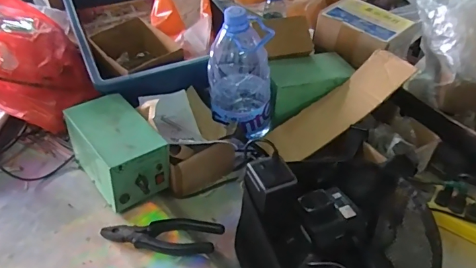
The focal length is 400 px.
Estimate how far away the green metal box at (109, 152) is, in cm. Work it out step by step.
Edge pixels: (92, 99), (145, 199)
Physical span across the line of sight ≈ 17.2 cm
Span in the image = √((145 - 92)² + (199 - 99)²) = 113 px
Distance = focal length × physical span / span in the image = 400 × 17.2 / 113 = 60.9 cm
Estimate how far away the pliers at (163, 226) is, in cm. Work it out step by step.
Edge pixels: (100, 233), (224, 233)
Physical span across the line of sight ≈ 17.0 cm
Span in the image = 224 - 100 = 124 px
Distance = focal length × physical span / span in the image = 400 × 17.0 / 124 = 54.8 cm
